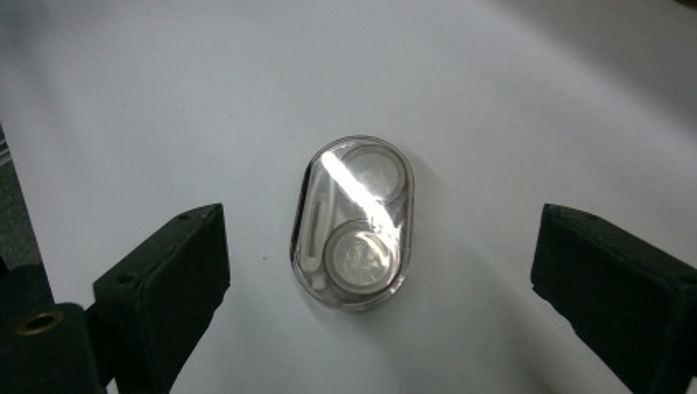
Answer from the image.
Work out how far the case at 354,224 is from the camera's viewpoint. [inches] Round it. 5 inches
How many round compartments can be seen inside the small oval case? There are two round compartments inside it.
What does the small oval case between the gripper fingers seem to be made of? It seems to be made of clear plastic.
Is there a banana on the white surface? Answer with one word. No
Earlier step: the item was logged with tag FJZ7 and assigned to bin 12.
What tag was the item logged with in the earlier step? The item was logged with tag FJZ7.
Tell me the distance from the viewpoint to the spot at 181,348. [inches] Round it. 3 inches
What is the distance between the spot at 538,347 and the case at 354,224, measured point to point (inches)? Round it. 3 inches
